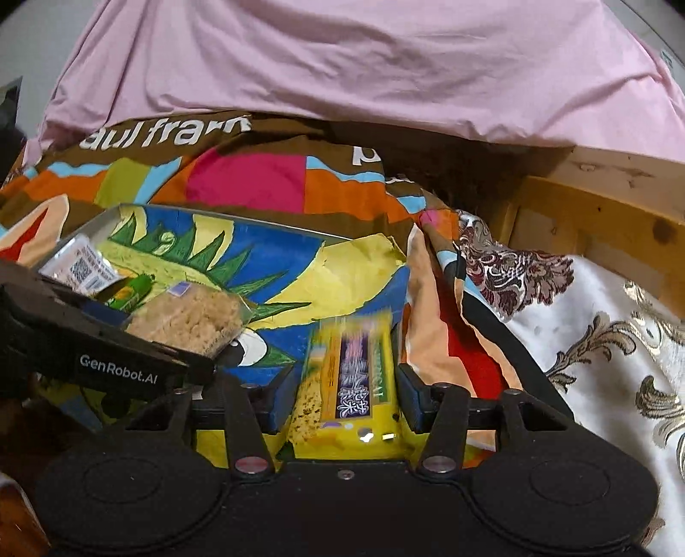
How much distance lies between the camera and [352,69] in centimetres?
41.0

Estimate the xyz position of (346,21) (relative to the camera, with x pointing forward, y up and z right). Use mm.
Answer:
(374, 439, 0)

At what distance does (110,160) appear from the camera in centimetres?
35.3

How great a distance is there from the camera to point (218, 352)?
0.201 m

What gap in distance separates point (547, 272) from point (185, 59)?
0.747 metres

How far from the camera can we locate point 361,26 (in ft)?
1.216

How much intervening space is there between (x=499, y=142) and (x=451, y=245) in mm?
231

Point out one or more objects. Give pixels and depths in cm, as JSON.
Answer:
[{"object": "white floral cloth", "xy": [600, 334], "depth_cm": 16.1}, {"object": "yellow snack packet", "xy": [351, 386], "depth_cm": 12.7}]

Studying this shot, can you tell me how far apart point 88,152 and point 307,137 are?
0.375 m

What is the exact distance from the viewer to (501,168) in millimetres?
501

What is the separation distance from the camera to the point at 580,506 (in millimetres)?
35

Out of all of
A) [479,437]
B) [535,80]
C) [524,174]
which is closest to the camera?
[479,437]

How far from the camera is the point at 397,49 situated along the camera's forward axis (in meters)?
0.371

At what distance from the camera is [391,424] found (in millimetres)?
113

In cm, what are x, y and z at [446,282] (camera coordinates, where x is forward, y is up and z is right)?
(26.7, 1.0, 8.6)

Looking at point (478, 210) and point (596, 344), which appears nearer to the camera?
point (596, 344)

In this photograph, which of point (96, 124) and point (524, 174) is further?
point (96, 124)
